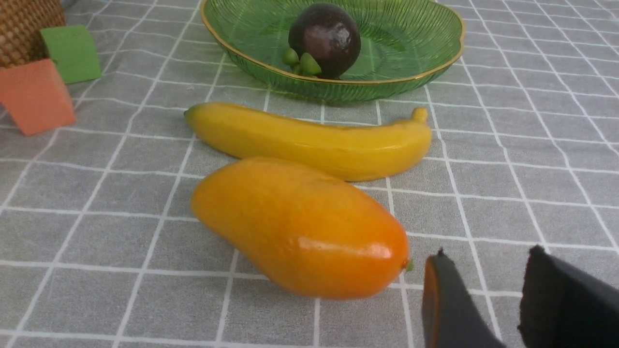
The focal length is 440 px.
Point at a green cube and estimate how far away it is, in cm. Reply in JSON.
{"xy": [73, 52], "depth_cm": 35.2}
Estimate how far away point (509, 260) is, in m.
0.26
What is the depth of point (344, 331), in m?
0.22
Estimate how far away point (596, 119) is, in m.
0.38
